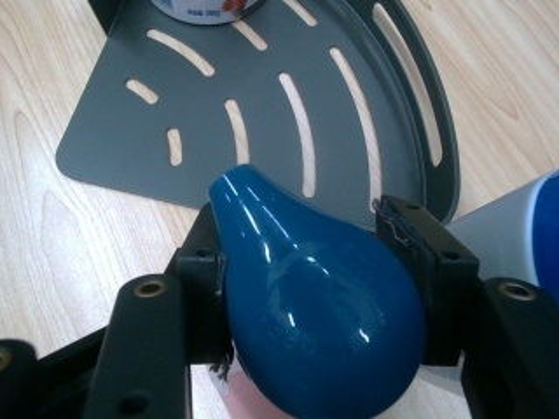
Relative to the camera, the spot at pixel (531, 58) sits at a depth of 0.265 meters.
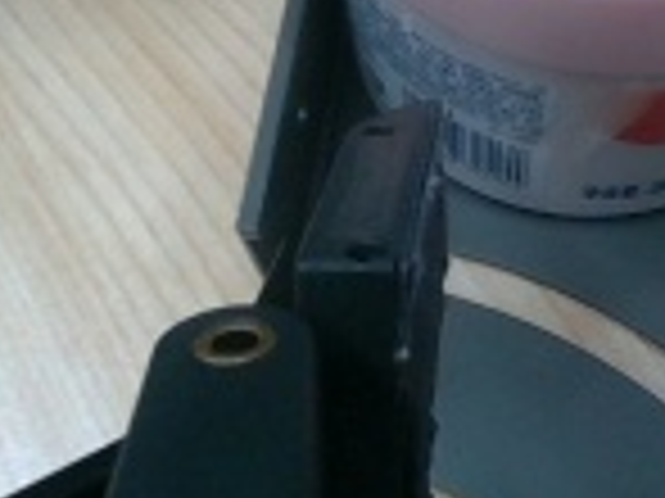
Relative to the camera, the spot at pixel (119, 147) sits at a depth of 0.201 meters.
